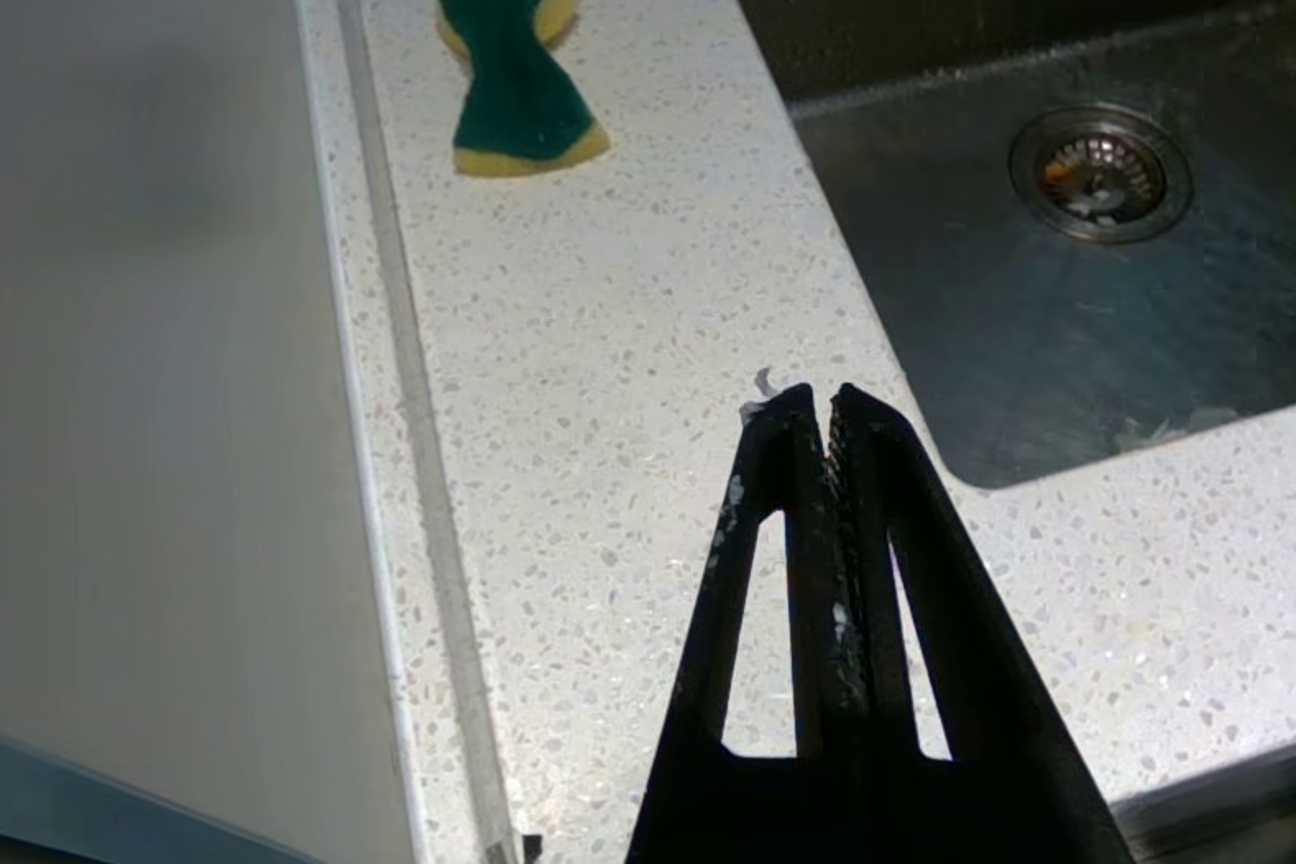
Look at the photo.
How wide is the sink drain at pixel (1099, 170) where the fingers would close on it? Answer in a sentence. I'd estimate 11.0 cm.
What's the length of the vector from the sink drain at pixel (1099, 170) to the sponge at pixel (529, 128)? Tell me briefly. Roughly 43.0 cm in a straight line.
